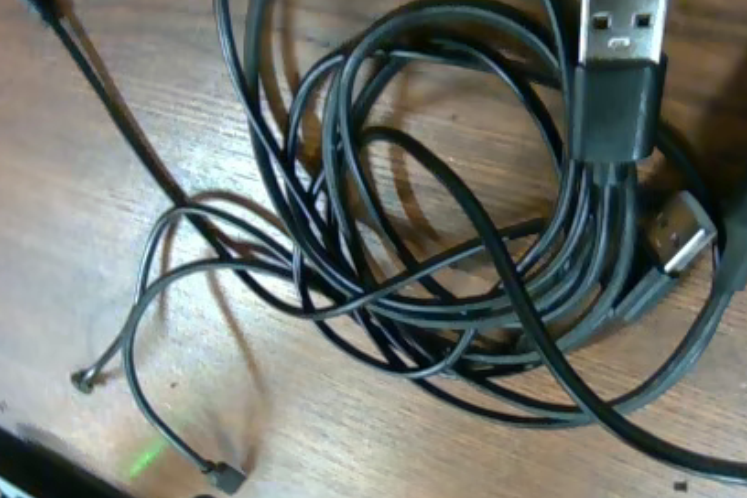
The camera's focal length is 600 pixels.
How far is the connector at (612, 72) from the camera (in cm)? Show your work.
Actual size ≈ 1.4 cm
Opposite edges: (576, 71), (664, 75)
Size in the image = √((664 - 576)² + (75 - 71)²) = 88 px
Depth = focal length × actual size / size in the image = 600 × 1.4 / 88 = 9.5 cm
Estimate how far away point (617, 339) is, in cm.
15.6
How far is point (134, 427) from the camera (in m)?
0.336
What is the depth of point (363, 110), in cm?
15.1
